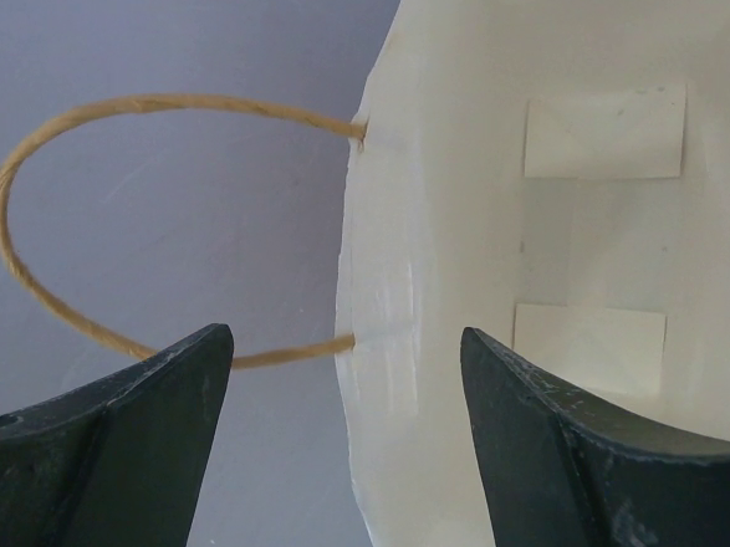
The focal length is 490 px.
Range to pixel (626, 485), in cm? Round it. 6 cm.
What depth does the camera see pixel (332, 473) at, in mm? 392 mm.
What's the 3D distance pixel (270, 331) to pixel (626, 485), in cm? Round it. 26 cm.
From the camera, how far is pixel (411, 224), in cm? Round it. 21 cm.
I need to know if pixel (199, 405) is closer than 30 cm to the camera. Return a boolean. True
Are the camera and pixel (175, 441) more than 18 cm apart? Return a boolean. False
